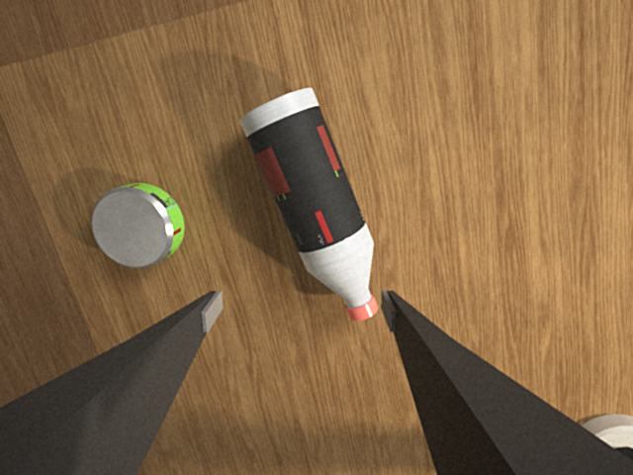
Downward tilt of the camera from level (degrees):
73
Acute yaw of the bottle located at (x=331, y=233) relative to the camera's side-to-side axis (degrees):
67
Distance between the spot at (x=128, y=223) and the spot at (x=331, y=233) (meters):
0.205
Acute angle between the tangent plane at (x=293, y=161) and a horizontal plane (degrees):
1
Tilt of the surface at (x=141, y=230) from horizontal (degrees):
0
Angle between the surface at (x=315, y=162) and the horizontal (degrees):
28
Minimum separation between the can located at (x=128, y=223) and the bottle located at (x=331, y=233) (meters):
0.107
